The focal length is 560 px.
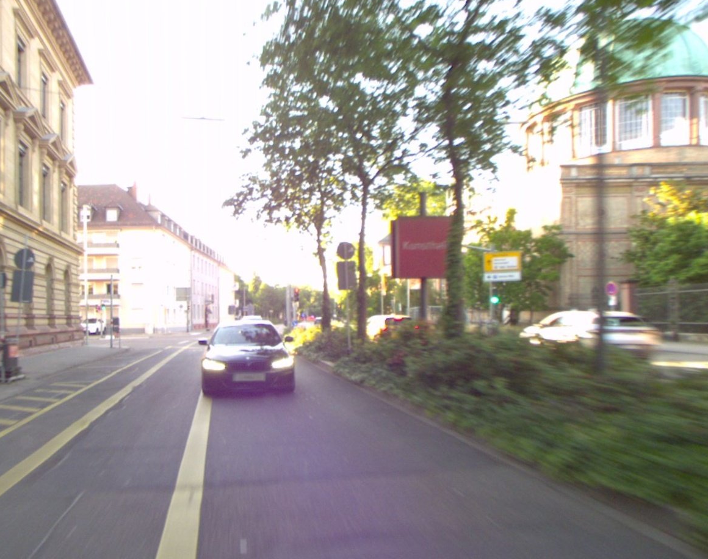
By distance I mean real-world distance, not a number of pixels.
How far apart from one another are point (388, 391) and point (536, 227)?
109ft

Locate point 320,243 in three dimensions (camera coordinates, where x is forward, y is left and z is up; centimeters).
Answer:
(2083, 148, 129)

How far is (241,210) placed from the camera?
772 inches

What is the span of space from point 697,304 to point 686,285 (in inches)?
200

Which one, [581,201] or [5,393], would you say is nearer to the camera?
[5,393]

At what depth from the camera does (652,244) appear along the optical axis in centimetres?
3436

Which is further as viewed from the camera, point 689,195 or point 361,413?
point 689,195

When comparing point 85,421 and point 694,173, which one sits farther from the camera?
point 694,173

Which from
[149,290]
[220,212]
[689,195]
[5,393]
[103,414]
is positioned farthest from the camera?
[149,290]

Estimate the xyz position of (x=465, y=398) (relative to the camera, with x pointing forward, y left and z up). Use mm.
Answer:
(7914, -1409, -1636)

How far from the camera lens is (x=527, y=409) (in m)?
7.50

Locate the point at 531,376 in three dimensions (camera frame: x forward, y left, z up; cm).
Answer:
(730, -207, -121)

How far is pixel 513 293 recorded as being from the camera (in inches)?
1452

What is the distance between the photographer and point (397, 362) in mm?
11075

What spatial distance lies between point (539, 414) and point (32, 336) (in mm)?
21570

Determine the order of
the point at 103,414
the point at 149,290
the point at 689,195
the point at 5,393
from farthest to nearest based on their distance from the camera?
the point at 149,290 → the point at 689,195 → the point at 5,393 → the point at 103,414

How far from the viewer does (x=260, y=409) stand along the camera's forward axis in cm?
969

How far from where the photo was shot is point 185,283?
67.0 meters

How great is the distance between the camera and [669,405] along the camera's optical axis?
634cm

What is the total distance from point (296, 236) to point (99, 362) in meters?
9.84

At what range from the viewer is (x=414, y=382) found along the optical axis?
8.96m

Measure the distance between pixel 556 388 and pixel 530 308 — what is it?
30937mm

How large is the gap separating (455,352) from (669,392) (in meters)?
3.29
